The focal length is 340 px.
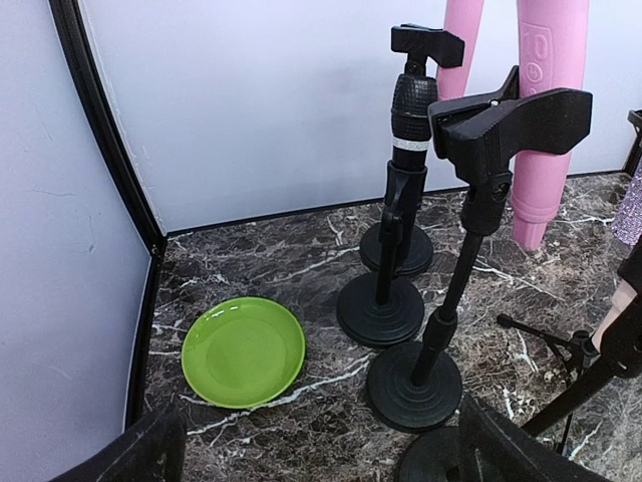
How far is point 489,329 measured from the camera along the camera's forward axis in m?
0.391

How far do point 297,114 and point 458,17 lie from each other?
0.298 metres

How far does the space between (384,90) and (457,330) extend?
0.359 m

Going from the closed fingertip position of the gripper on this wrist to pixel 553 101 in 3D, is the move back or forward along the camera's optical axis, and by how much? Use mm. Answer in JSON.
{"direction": "forward", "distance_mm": 23}

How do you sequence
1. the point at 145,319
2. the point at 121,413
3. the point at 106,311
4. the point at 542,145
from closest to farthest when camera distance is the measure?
the point at 542,145 < the point at 121,413 < the point at 106,311 < the point at 145,319

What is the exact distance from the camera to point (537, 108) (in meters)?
0.120

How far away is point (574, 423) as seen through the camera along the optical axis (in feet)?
0.918

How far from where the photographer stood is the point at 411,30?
0.273 metres

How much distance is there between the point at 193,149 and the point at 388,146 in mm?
319

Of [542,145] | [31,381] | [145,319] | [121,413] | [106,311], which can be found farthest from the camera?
[145,319]

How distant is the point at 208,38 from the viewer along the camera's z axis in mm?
398

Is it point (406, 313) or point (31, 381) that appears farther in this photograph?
point (406, 313)

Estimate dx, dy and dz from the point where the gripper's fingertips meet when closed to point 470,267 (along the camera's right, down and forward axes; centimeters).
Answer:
(9.8, -3.8, 11.0)

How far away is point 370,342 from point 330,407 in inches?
3.50

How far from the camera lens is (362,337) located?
39.0cm

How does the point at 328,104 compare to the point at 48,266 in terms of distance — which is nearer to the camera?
the point at 48,266

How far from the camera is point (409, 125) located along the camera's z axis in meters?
0.293

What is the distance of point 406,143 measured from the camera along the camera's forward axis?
0.305 meters

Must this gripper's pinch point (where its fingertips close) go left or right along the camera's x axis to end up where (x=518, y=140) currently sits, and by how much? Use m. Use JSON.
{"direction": "right", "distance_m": 0.089}

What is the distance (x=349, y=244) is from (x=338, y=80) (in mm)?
246

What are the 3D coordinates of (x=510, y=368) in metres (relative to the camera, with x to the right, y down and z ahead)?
(0.238, 0.151, 0.349)

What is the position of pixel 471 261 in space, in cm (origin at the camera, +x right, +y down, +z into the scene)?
(9.9, 1.2, 19.8)

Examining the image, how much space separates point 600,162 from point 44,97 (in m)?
1.090

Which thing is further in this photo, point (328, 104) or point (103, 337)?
point (328, 104)

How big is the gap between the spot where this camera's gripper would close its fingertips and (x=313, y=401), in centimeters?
28.5

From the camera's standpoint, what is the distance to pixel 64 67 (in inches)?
13.34

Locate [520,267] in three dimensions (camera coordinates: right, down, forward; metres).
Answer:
(0.316, 0.038, 0.457)
